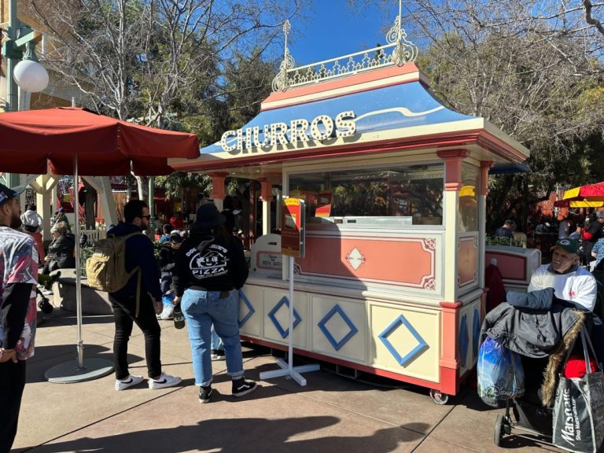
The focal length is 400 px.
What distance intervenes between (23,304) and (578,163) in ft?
57.5

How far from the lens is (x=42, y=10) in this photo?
984 cm

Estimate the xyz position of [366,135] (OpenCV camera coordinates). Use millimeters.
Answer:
(611, -856, 3811)

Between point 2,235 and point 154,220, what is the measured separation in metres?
10.7

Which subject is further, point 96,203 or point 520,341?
point 96,203

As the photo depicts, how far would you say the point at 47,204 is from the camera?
12.9m

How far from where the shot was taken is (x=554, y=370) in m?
2.78

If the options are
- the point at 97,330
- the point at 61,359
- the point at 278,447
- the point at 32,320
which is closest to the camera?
the point at 32,320

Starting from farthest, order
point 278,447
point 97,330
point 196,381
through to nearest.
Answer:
1. point 97,330
2. point 196,381
3. point 278,447

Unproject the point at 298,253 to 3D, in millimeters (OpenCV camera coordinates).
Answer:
(-37, 283, 4211)

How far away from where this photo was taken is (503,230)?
421 inches

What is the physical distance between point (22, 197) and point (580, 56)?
12.1m

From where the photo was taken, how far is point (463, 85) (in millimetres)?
10305

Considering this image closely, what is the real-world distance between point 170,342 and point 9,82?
4.93 m

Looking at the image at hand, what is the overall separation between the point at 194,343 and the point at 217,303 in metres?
0.43

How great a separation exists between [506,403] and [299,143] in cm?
306

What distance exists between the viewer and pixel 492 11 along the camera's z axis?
23.4 ft

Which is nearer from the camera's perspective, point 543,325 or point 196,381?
point 543,325

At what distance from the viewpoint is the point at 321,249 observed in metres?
4.56

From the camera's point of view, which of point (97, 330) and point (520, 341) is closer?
point (520, 341)

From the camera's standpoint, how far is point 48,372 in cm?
432

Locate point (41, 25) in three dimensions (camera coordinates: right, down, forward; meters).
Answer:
(-7.07, -5.45, 10.96)

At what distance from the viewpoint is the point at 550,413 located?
9.70 feet
